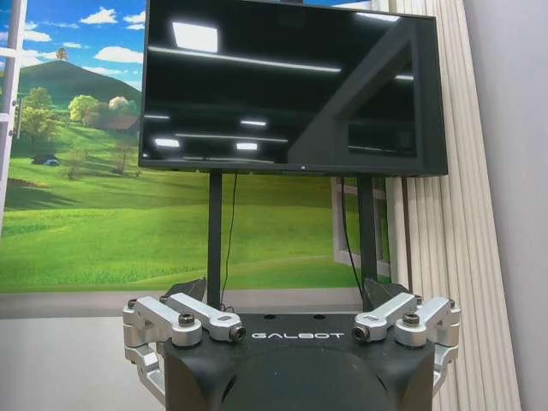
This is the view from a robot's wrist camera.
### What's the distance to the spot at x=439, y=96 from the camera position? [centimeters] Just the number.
110.3

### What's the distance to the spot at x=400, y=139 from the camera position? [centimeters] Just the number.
106.9

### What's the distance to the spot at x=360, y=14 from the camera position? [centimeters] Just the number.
110.2

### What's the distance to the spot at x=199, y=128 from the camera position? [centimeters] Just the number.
98.6

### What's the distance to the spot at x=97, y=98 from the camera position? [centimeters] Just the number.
124.1

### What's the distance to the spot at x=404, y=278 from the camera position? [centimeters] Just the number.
110.5

